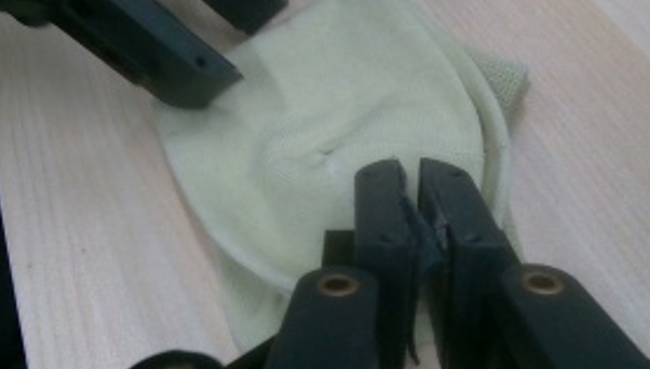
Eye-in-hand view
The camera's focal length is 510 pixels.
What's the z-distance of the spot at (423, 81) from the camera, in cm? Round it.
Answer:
The camera is 12 cm from the spot at (423, 81).
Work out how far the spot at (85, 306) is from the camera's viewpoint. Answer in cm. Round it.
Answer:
Looks like 14 cm.
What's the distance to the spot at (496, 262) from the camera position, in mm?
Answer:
It's about 72 mm away.
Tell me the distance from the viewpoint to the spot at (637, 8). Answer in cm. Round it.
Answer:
Roughly 15 cm.
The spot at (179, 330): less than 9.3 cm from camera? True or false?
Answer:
false
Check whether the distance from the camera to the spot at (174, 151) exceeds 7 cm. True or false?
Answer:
true
